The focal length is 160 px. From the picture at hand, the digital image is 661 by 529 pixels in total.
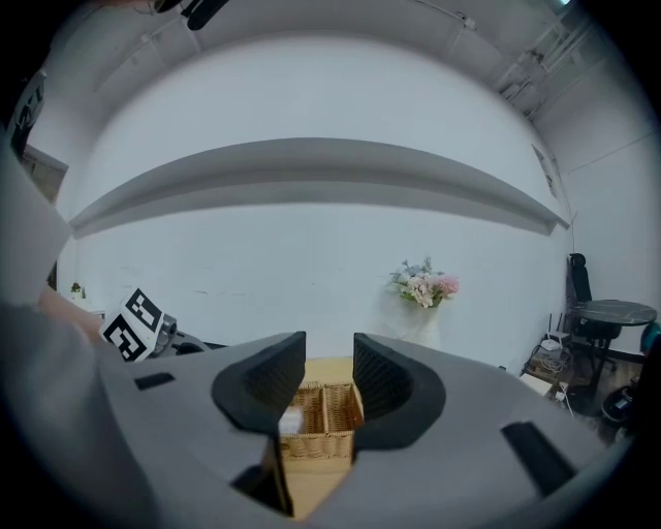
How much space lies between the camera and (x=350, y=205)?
0.57 metres

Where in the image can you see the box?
(323, 419)

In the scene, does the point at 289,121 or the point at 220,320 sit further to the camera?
the point at 220,320

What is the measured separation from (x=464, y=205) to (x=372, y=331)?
744 mm

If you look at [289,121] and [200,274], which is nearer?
[289,121]

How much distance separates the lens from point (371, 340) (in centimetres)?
9.7

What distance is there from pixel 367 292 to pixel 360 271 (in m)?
0.08

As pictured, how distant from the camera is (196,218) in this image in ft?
1.74

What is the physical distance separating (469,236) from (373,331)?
2.088 feet

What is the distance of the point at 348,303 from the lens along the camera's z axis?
546 mm

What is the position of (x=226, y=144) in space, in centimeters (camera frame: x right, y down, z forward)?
(-35.1, -39.1, 39.0)

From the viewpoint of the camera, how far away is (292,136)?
0.40 meters

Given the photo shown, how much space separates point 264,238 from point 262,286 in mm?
177

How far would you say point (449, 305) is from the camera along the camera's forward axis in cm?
57.2

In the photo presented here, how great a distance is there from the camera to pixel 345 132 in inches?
16.32

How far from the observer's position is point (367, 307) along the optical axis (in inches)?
21.61

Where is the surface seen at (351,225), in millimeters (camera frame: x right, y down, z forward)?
(74, -130, 565)
